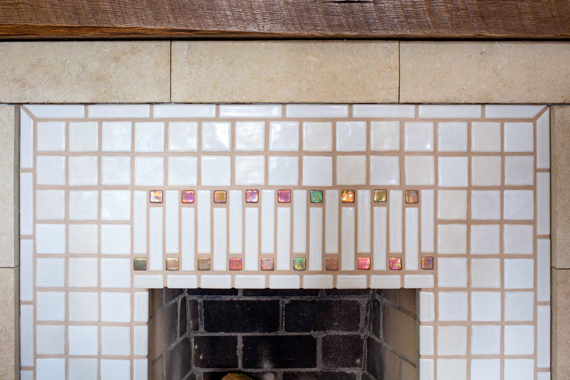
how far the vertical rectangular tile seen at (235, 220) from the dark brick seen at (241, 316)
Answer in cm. The distance is about 41.6 centimeters.
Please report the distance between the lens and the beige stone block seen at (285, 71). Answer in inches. I'd estimate 38.9 inches.
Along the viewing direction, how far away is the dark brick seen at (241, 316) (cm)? 126.7 centimeters, roughly.
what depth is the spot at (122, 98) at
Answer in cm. 99.5 centimeters, roughly.
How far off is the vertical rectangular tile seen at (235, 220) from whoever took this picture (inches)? I'd say 39.2 inches.
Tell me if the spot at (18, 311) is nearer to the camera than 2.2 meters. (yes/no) yes
